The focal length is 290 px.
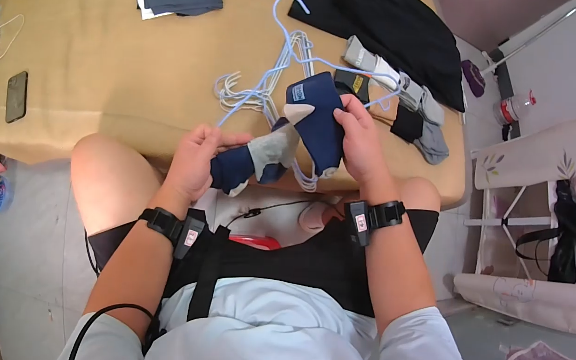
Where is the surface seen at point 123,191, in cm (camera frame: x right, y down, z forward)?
(-27.7, 1.8, 42.8)

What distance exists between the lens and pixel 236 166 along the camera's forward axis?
472mm

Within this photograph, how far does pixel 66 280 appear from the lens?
78.9cm

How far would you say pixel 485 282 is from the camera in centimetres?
89.4

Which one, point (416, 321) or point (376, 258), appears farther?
point (376, 258)

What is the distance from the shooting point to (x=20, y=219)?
0.76 metres

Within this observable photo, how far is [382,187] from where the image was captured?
1.381ft

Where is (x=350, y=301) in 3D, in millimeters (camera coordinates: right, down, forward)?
(115, 210, 462)

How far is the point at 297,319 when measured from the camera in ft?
1.23

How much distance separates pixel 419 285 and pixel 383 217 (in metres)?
0.12

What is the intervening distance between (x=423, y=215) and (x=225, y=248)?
0.42 meters

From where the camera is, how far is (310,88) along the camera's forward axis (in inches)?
17.52

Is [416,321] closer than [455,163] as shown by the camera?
Yes

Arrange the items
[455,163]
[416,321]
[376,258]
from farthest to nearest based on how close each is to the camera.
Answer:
1. [455,163]
2. [376,258]
3. [416,321]

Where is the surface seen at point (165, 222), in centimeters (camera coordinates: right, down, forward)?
(-18.2, 6.2, 39.5)

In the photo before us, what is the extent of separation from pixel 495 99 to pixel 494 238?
85.1 cm

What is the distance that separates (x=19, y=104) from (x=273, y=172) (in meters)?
0.68

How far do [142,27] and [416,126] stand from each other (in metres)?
0.76

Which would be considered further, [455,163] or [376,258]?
[455,163]

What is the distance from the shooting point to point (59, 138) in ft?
1.72

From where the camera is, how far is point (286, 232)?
100.9cm

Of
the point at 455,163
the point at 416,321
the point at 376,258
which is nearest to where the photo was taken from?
the point at 416,321

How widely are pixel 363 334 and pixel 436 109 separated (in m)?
0.62
